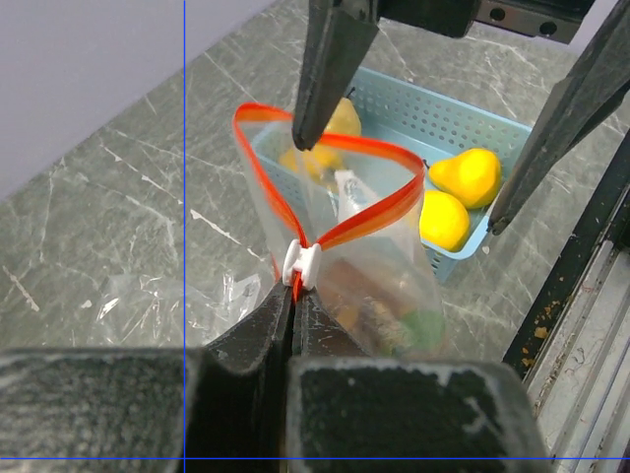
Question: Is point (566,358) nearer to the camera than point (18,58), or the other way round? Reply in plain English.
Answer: It looks like point (566,358) is nearer.

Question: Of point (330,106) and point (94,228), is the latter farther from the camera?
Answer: yes

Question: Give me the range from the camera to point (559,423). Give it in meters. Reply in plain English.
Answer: About 0.364 m.

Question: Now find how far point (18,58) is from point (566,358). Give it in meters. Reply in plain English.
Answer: I get 0.774 m.

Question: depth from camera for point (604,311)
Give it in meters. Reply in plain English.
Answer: Looks like 0.414 m.

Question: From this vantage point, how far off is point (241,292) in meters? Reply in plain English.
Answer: That's 0.472 m.

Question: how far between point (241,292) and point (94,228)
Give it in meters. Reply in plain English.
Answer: Roughly 0.251 m in a straight line.

